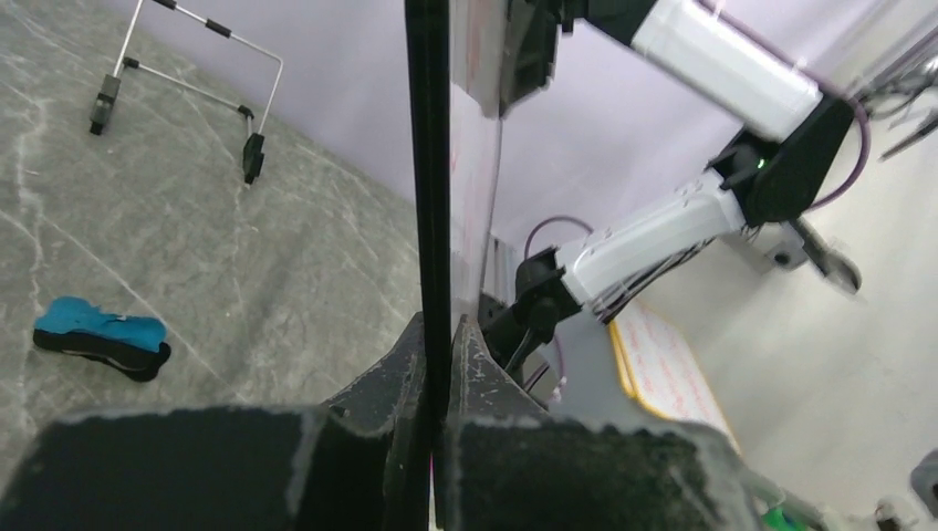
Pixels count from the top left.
How much more forward travel do the fingers need to be level with the small blue-and-black eraser? Round it. Reply in plain English.
=> Around 9 centimeters to go.
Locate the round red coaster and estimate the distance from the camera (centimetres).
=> I don't see any round red coaster in this image.
